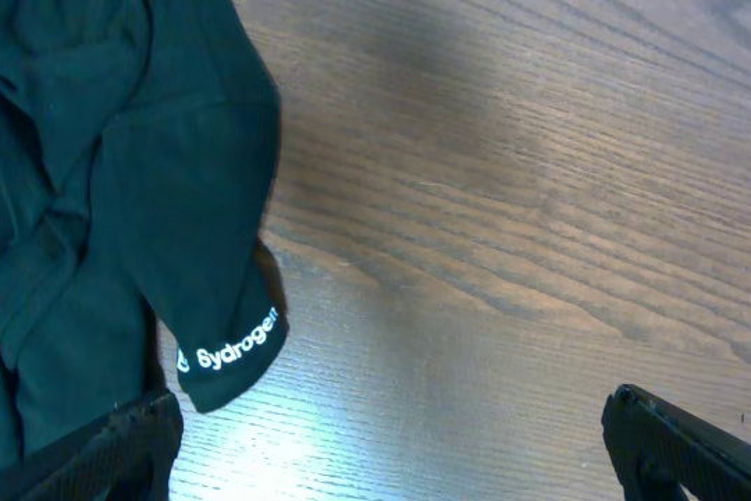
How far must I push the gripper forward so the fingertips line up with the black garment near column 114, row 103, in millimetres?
about 183 millimetres
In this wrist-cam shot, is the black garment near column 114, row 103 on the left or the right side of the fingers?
left
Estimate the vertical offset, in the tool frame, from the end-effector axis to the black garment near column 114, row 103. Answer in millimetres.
up: 37 millimetres
